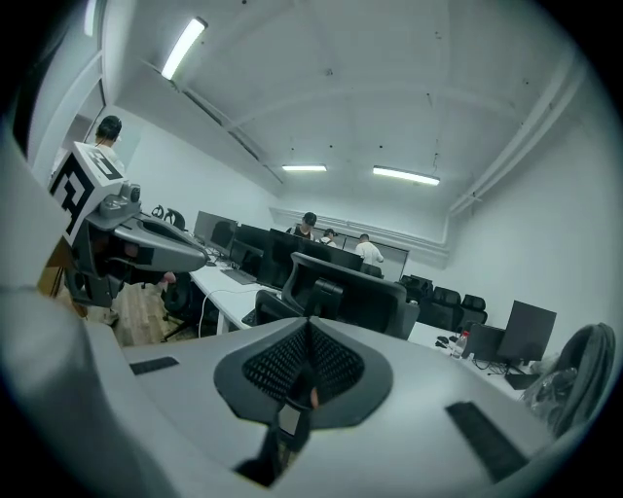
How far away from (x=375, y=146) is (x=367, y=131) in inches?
15.54

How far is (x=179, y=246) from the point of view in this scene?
113 mm

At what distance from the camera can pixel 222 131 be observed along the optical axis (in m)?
2.847

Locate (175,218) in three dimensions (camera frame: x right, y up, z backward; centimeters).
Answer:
(-108.1, 21.7, -91.4)

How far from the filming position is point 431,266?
3140mm

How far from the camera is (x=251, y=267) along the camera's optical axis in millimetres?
1406

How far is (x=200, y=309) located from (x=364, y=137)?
3.601 metres

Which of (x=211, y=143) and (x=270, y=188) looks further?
(x=270, y=188)

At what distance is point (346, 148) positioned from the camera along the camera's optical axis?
290.1 cm

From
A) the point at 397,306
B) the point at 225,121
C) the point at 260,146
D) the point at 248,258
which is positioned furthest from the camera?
the point at 260,146

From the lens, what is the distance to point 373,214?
370.2 cm

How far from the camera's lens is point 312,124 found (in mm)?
2448

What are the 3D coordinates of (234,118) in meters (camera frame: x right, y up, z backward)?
(-1.814, 2.985, -2.555)

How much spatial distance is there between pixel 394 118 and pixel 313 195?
316.3cm

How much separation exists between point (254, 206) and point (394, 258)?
14.725 feet

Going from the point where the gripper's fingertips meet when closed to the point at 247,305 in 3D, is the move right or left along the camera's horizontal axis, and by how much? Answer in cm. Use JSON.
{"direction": "left", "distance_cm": 37.0}

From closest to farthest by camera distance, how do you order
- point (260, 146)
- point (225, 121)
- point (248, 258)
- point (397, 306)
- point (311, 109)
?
1. point (397, 306)
2. point (248, 258)
3. point (311, 109)
4. point (225, 121)
5. point (260, 146)

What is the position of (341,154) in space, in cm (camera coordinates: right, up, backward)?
(70.2, 218.4, -314.6)

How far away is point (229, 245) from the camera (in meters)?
1.505

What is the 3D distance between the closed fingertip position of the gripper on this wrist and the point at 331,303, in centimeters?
17.3

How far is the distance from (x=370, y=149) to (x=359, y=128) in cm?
56.7

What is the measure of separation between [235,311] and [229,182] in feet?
12.880

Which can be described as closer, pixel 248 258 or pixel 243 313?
pixel 243 313

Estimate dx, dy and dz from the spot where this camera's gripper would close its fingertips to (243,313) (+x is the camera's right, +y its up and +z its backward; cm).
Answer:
(-35.1, -30.7, -58.9)

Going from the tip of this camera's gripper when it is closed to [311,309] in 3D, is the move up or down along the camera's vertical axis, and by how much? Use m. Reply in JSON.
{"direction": "down", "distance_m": 0.075}

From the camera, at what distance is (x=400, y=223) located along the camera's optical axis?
3.365 m

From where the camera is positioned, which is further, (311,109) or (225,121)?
(225,121)
